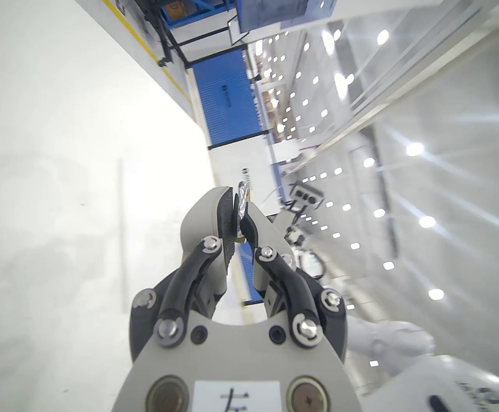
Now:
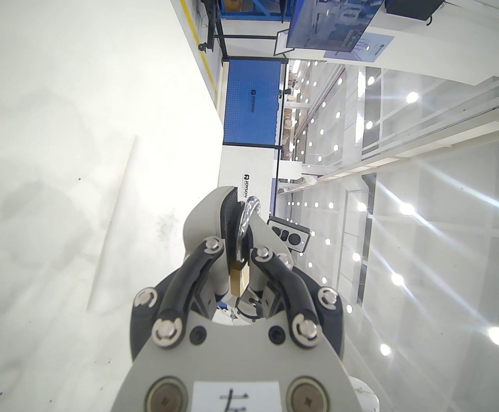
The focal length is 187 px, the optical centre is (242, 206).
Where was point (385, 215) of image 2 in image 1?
[394, 162]
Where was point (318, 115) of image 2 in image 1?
[296, 87]
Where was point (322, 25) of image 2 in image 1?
[267, 0]
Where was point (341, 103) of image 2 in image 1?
[314, 67]
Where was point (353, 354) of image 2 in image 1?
[406, 308]
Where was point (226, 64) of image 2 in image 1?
[190, 70]
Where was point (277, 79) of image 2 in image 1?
[243, 67]
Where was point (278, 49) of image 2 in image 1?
[234, 38]
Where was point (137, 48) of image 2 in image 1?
[93, 86]
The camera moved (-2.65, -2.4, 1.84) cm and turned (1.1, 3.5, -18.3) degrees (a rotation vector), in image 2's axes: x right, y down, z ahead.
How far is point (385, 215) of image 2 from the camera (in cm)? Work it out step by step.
Same point in image 1: (394, 162)
Lens distortion: too large to triangulate
Estimated depth ≈ 411.2 cm
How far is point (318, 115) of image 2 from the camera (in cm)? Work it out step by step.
Same point in image 1: (296, 87)
Lens distortion: small
With the camera's turn undone = (296, 87) rotated by (-1.1, -3.5, 18.3) degrees = (316, 115)
Disparity in x = 316 − 318 = -2 px, too small to triangulate
Estimated depth ≈ 598.7 cm
